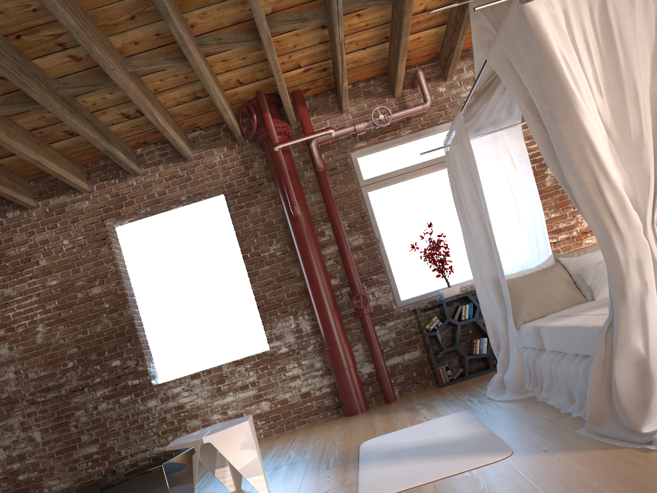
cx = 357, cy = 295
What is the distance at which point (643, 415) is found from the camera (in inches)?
96.0

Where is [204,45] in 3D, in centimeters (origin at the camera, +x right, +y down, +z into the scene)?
(-123, -201, 455)

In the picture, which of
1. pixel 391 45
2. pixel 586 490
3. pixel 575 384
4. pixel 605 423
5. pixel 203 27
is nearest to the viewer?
pixel 586 490

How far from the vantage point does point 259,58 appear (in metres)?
5.12

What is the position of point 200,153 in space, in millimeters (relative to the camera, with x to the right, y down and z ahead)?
(-1696, -1539, 6121)

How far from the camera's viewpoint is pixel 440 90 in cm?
615

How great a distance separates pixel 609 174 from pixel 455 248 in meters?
3.65

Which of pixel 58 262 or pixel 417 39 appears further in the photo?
pixel 58 262

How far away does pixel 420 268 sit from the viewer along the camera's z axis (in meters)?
6.14

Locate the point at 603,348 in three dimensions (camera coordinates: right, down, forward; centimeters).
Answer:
(119, 26, 273)

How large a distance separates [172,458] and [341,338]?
9.53ft

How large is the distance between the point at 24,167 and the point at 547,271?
5.19 meters

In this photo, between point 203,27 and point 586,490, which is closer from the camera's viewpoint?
point 586,490

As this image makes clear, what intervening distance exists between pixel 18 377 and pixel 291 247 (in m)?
3.19

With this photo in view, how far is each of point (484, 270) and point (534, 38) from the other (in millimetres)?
2131

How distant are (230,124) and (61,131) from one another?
1.56 m

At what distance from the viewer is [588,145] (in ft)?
8.31

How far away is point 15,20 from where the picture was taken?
12.4 feet

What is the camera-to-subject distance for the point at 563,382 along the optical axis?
3429 millimetres

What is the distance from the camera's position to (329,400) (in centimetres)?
598

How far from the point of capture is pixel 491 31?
12.5 ft

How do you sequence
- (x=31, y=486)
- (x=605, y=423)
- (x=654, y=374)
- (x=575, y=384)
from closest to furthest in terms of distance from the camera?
(x=654, y=374) → (x=605, y=423) → (x=575, y=384) → (x=31, y=486)

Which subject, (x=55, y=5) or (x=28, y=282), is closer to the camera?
(x=55, y=5)
